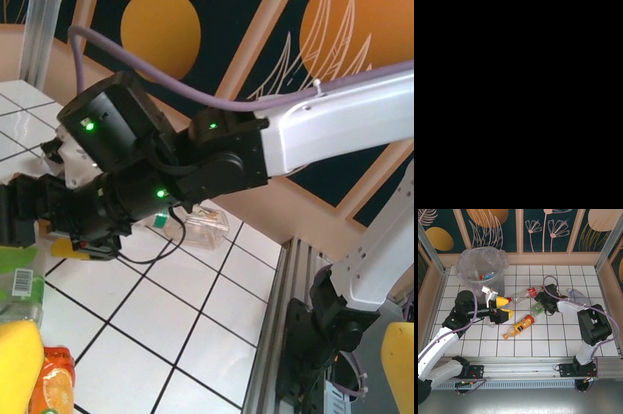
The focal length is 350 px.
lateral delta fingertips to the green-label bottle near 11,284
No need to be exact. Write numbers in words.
Twenty centimetres to the left.
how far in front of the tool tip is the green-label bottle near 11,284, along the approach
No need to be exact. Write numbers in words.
Twenty-one centimetres.
